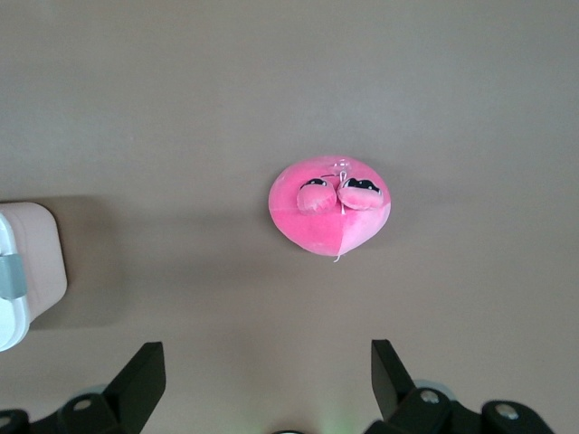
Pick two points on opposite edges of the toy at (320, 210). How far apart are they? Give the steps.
Real size ≈ 15.4 cm
Endpoints: (292, 239), (366, 165)
Apparent size = √((366 − 292)² + (239 − 165)²) = 105 px
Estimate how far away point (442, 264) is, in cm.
62.7
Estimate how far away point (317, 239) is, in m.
0.487
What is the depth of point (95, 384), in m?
0.697
